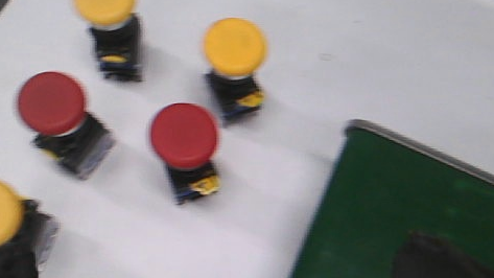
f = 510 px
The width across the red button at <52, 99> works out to 0.035 metres.
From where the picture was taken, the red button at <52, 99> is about 0.277 metres away.
